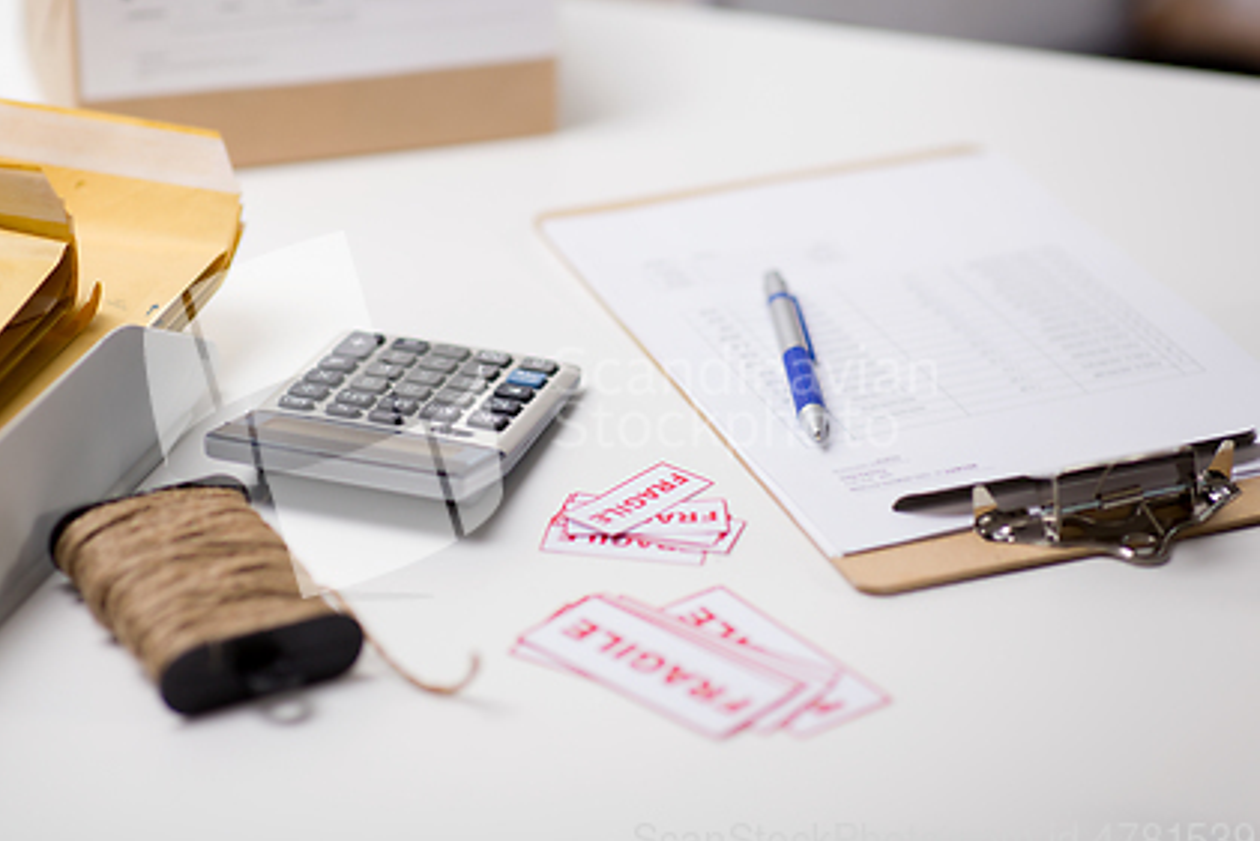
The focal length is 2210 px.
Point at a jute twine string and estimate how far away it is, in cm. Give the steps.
Location: (190, 576)
Endpoints: (61, 540), (477, 659)
Size in pixels = sqrt((477 - 61)^2 + (659 - 540)^2) = 433 px
True size: about 16.5 cm
Depth = focal length * true size / size in pixels = 2210 * 16.5 / 433 = 84.2 cm
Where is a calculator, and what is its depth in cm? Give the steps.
Location: (402, 417)
Endpoints: (208, 435), (576, 390)
Size in pixels = sqrt((576 - 208)^2 + (435 - 390)^2) = 371 px
True size: about 15.8 cm
Depth = focal length * true size / size in pixels = 2210 * 15.8 / 371 = 94.1 cm
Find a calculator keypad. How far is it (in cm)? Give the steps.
Location: (417, 384)
Endpoints: (291, 384), (546, 384)
Size in pixels = 546 - 291 = 255 px
True size: about 11.1 cm
Depth = focal length * true size / size in pixels = 2210 * 11.1 / 255 = 96.2 cm
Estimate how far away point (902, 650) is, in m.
0.850
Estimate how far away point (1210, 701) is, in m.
0.829
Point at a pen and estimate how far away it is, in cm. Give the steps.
Location: (797, 357)
Endpoints: (773, 270), (821, 444)
Size in pixels = sqrt((821 - 773)^2 + (444 - 270)^2) = 180 px
True size: about 8.2 cm
Depth = focal length * true size / size in pixels = 2210 * 8.2 / 180 = 100.7 cm
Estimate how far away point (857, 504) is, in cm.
91.8
